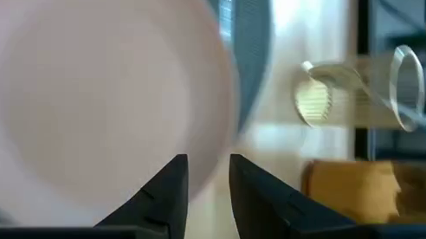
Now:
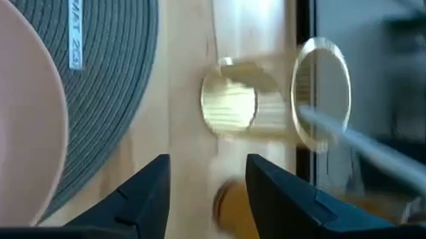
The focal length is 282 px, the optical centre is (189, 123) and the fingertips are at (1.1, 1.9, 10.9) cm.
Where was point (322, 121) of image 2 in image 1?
[401, 109]
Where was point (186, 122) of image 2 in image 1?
[285, 114]
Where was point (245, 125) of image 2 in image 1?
[324, 115]
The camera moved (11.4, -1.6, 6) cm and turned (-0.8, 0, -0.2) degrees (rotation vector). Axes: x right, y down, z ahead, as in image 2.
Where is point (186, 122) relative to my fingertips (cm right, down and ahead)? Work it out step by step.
Match in image 1: (285, 114)
Lens distortion: small
With the camera's turn undone = (285, 114) rotated by (0.8, 0, 0.2) degrees = (285, 110)
Shift in x = 285 - 186 = 99 px
Pixels from centre = 285 - 189 = 96 px
Depth = (focal length · move right - pixels from centre · move ahead) / shift = (282 · 11.4 - 96 · 6) / 99 = (3214.8 - 576) / 99 = 2638.8 / 99 = 26.7 cm
Right of the camera = (x - centre x) · depth / focal length = (186 - 189) · 26.7 / 282 = -0.3 cm
Down from the camera = (y - centre y) · depth / focal length = (122 - 123) · 26.7 / 282 = -0.1 cm
From the fingertips = (right, down, depth) - fingertips = (-0.3, -0.1, 26.7) - (1.1, 1.9, 10.9) = (-1.4, -2.0, 15.8) cm
Between the fingers? no
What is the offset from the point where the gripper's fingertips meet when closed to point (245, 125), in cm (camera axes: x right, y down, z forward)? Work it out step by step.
Match in image 1: (324, 115)
Lens distortion: small
With the camera's turn undone = (324, 115) rotated by (0.8, 0, 0.2) degrees = (324, 112)
Shift in x = 324 - 245 = 79 px
Pixels from centre = 324 - 189 = 135 px
Depth = (focal length · move right - pixels from centre · move ahead) / shift = (282 · 11.4 - 135 · 6) / 79 = (3214.8 - 810) / 79 = 2404.8 / 79 = 30.4 cm
Right of the camera = (x - centre x) · depth / focal length = (245 - 189) · 30.4 / 282 = 6.0 cm
Down from the camera = (y - centre y) · depth / focal length = (125 - 123) · 30.4 / 282 = 0.2 cm
From the fingertips = (right, down, depth) - fingertips = (6.0, 0.2, 30.4) - (1.1, 1.9, 10.9) = (4.9, -1.7, 19.5) cm
Between the fingers? no
